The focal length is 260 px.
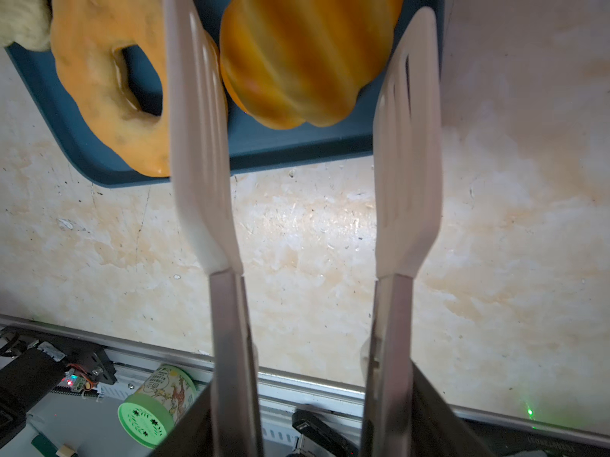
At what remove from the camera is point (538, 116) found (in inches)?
4.84

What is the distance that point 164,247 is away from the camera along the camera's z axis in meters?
0.244

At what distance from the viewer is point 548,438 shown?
0.213 m

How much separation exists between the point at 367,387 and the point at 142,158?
0.178 metres

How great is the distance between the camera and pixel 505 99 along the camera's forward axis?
0.406 ft

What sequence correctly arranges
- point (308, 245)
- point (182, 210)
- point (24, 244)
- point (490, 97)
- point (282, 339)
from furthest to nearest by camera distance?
point (24, 244) → point (282, 339) → point (308, 245) → point (490, 97) → point (182, 210)

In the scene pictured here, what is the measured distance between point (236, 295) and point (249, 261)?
154 mm

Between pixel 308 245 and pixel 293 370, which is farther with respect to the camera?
pixel 293 370

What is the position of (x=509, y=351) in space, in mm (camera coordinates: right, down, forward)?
(154, 87, 189)

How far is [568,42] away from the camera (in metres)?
0.108

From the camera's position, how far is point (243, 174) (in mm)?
186

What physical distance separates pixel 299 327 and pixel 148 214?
0.165 metres

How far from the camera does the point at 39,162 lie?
0.791 ft

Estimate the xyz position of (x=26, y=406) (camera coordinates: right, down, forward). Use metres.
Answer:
(-0.351, 0.210, 0.343)

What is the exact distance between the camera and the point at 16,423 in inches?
13.00

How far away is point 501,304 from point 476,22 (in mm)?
162

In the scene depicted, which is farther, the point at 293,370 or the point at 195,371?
the point at 195,371

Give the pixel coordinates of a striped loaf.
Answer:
(300,59)
